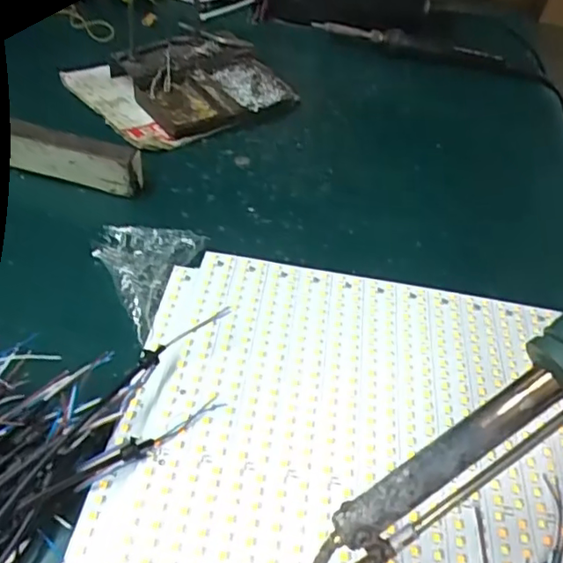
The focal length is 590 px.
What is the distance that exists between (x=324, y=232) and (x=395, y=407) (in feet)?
0.466

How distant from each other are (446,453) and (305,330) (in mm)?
124

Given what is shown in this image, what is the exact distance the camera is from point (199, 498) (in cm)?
23.3

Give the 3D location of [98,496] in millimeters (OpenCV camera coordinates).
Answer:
(-75, 89, 244)

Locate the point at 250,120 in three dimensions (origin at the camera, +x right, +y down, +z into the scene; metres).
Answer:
(-0.024, -0.122, 0.450)

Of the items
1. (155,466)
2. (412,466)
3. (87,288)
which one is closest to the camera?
(412,466)

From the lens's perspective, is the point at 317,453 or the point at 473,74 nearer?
the point at 317,453

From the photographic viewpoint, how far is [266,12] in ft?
1.917

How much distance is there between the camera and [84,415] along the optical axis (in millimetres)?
251

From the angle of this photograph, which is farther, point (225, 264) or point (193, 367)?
point (225, 264)

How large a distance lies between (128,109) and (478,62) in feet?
1.084

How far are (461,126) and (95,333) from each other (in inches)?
13.26

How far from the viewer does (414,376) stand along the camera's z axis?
11.37 inches

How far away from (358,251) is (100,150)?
0.560 feet

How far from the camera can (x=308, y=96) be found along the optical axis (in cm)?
50.7

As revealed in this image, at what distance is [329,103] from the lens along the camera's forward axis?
19.80 inches

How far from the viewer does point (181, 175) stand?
0.400m

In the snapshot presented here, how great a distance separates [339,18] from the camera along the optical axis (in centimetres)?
56.0

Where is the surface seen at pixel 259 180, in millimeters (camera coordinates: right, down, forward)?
(-15, -70, 411)

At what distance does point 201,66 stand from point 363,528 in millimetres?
389

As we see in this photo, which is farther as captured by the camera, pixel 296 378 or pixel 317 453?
pixel 296 378

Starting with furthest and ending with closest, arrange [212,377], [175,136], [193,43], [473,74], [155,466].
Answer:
[473,74] > [193,43] > [175,136] > [212,377] > [155,466]

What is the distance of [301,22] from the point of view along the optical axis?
574mm
